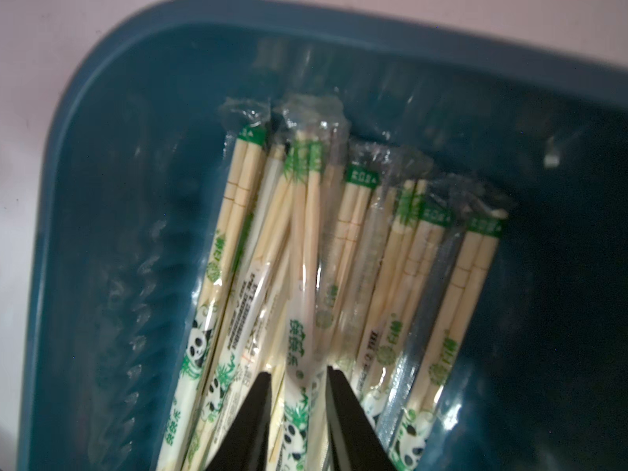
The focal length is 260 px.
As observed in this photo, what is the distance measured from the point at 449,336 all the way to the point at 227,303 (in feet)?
0.299

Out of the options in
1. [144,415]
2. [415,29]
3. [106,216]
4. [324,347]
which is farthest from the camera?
[144,415]

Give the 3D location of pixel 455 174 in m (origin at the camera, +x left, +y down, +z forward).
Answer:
(-0.050, -0.020, 0.096)

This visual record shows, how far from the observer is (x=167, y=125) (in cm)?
8.4

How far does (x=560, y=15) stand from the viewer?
0.309 feet

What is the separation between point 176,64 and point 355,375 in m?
0.117

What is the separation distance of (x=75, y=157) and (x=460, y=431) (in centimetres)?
16.4

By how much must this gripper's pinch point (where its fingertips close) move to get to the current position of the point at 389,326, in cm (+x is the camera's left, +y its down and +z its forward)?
(-3.2, -1.7, 0.9)

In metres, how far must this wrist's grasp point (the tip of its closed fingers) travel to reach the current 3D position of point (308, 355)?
0.011

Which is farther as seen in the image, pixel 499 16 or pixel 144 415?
pixel 144 415

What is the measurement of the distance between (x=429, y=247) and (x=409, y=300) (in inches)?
0.79

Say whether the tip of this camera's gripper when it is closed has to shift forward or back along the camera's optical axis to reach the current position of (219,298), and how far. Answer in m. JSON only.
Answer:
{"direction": "forward", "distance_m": 0.020}

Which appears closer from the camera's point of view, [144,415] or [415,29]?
[415,29]

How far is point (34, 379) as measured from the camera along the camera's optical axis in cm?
8.6

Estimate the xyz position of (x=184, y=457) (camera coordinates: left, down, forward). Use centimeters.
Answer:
(6.5, 10.4, 13.0)

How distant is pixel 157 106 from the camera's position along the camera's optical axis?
0.247 feet

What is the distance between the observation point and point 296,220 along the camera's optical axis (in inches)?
3.94

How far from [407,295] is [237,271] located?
7.0 centimetres

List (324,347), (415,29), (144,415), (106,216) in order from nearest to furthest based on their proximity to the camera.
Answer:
(415,29)
(106,216)
(324,347)
(144,415)

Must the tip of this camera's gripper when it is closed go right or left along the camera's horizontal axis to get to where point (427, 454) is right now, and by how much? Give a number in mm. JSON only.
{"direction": "right", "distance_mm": 52}

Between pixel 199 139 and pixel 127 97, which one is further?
pixel 199 139

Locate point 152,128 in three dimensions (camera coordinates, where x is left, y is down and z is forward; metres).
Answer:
(0.050, -0.031, 0.080)

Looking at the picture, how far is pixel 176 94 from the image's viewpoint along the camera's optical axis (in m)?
0.075

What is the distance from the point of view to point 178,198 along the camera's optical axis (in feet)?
0.368

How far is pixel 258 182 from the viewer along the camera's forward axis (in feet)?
0.352

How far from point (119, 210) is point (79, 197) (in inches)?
0.54

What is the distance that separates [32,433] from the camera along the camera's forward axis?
9.1 centimetres
